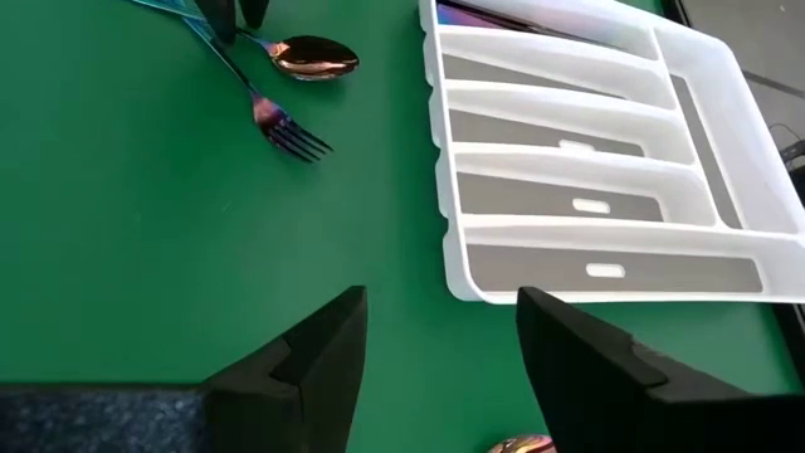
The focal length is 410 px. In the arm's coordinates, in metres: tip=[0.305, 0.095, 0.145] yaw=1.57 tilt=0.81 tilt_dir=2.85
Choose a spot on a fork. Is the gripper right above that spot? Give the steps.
Fork: at (292, 139)
Spot straight below the gripper: (348, 355)
Offset right in the image: about -0.048 m
Offset up in the image: about 0.139 m
Image right, in the arm's axes = (cos(yaw), sin(yaw)) = (cos(1.57), sin(1.57)) = (0.001, 1.000)
Image up, in the arm's axes = (-sin(yaw), cos(yaw)) = (-1.000, 0.001)
Move = offset right * image right + offset up * image up = -0.048 * (0.001, 1.000) + 0.139 * (-1.000, 0.001) = (-0.139, -0.048) m
New position = tip + move = (0.305, 0.095) + (-0.139, -0.048) = (0.166, 0.047) m
Distance to move = sqrt((-0.139)^2 + (-0.048)^2) = 0.147 m
Lined up (within 0.02 m)? 0.147 >= 0.02, so no
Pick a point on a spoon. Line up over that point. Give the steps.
Spoon: at (315, 58)
Spot straight below the gripper: (348, 355)
Offset right in the image: about -0.040 m
Offset up in the image: about 0.195 m
Image right, in the arm's axes = (cos(yaw), sin(yaw)) = (cos(1.57), sin(1.57)) = (0.001, 1.000)
Image up, in the arm's axes = (-sin(yaw), cos(yaw)) = (-1.000, 0.001)
Move = offset right * image right + offset up * image up = -0.040 * (0.001, 1.000) + 0.195 * (-1.000, 0.001) = (-0.195, -0.040) m
New position = tip + move = (0.305, 0.095) + (-0.195, -0.040) = (0.110, 0.055) m
Distance to move = sqrt((-0.195)^2 + (-0.040)^2) = 0.199 m
Lined up to begin with (within 0.02 m)? 0.199 >= 0.02, so no
